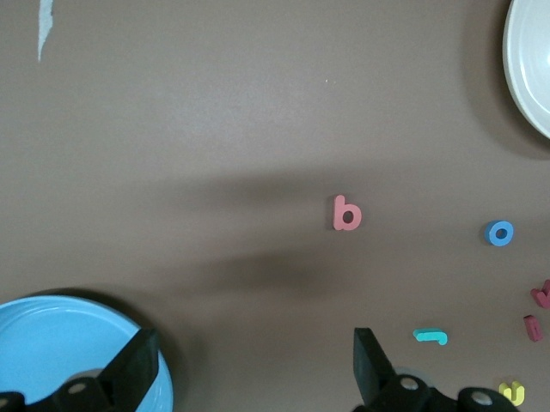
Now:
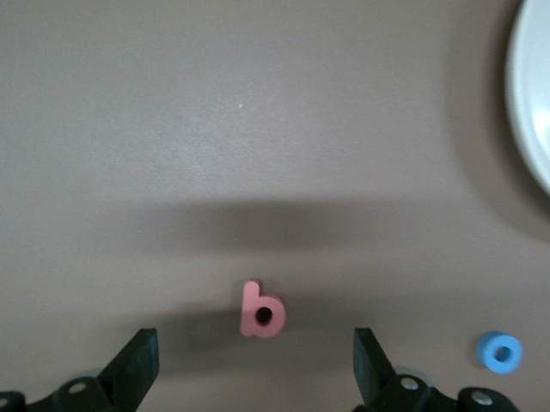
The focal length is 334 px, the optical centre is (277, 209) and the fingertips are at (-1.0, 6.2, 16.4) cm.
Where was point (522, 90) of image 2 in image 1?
[514, 51]
